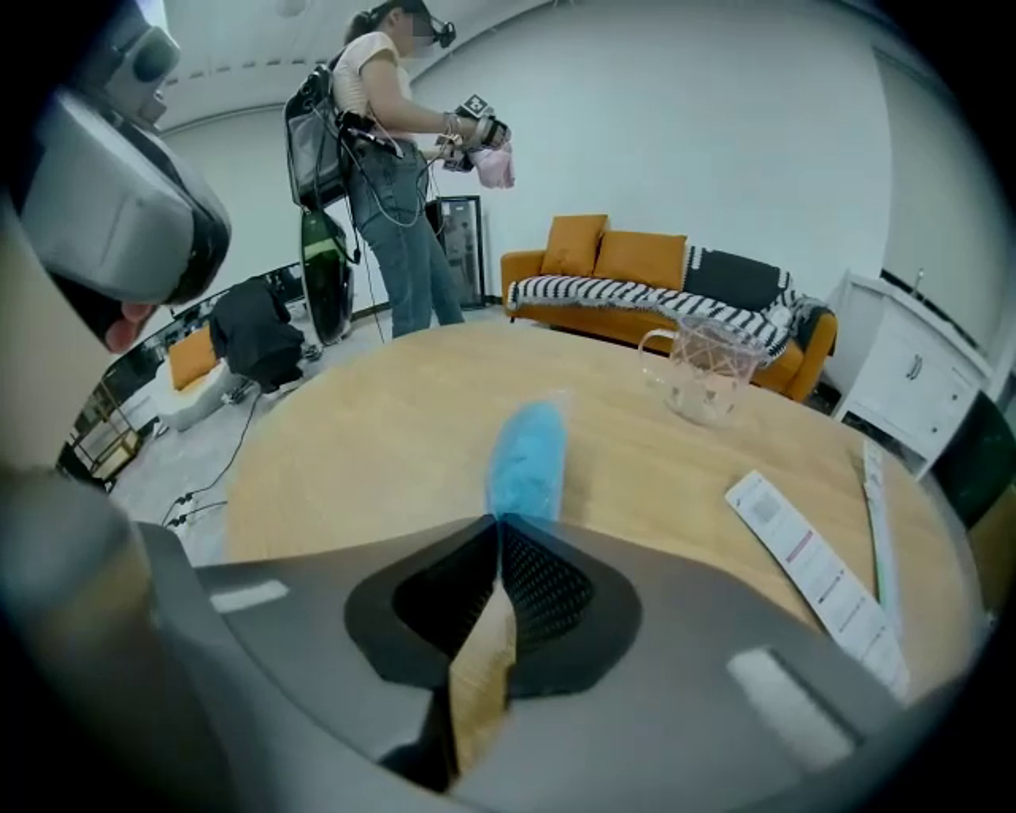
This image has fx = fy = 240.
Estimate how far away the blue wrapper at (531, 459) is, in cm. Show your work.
Actual span ≈ 4.1 cm
Edge pixels: (491, 457), (564, 462)
Span in the image = sqrt((564 - 491)^2 + (462 - 457)^2) = 73 px
Distance from the camera = focal length * actual span / span in the image = 240 * 4.1 / 73 = 13.5 cm
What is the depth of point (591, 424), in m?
0.220
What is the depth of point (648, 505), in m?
0.149
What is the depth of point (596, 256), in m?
1.369
